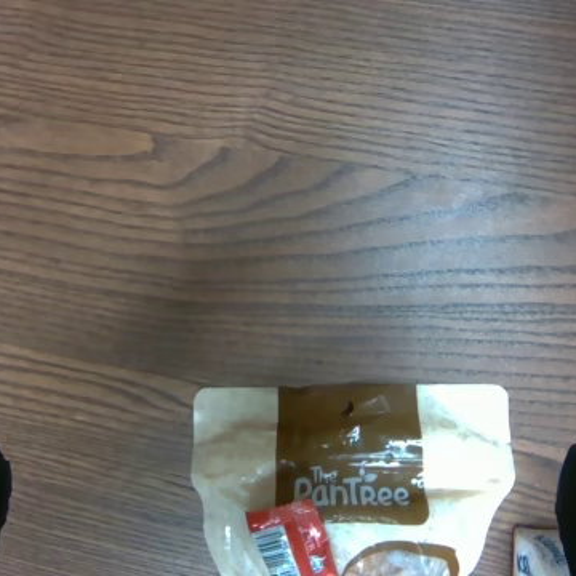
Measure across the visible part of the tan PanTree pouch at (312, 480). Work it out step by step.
True size ≈ 15.5 cm
Opposite edges: (192, 480), (512, 480)
Size in the image = 512 - 192 = 320 px
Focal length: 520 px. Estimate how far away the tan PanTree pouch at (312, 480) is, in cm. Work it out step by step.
Depth = focal length · true size / size in the image = 520 · 15.5 / 320 = 25.2 cm
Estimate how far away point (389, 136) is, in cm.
25.4
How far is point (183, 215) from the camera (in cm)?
26.7
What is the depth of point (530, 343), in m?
0.25
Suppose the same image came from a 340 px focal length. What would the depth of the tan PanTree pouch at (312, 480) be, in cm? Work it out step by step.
Depth = focal length · true size / size in the image = 340 · 15.5 / 320 = 16.5 cm
